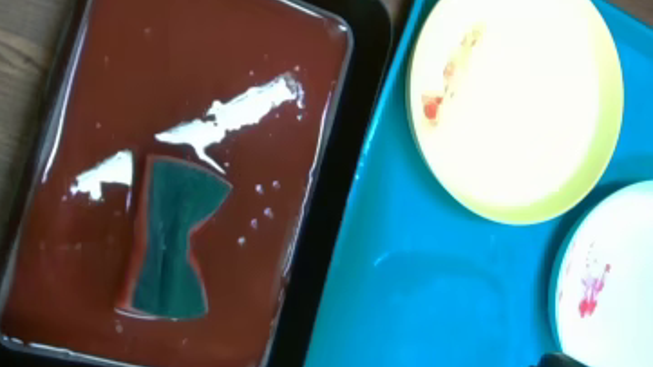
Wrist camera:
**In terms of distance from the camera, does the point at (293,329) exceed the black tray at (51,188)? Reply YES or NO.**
YES

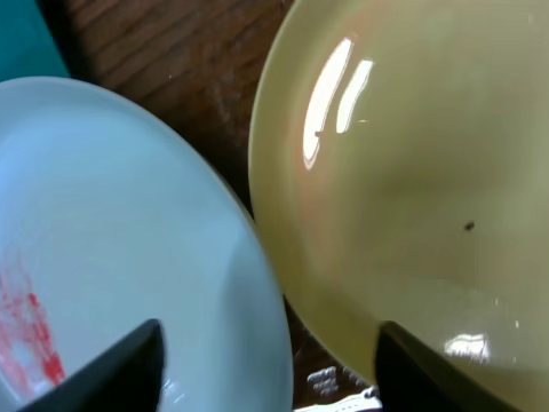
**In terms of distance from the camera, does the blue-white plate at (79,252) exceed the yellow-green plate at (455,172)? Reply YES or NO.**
YES

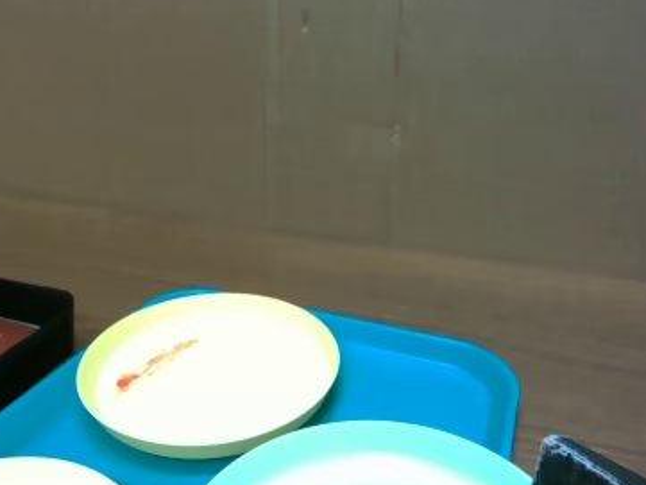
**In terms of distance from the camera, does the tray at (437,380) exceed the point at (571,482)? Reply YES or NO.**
YES

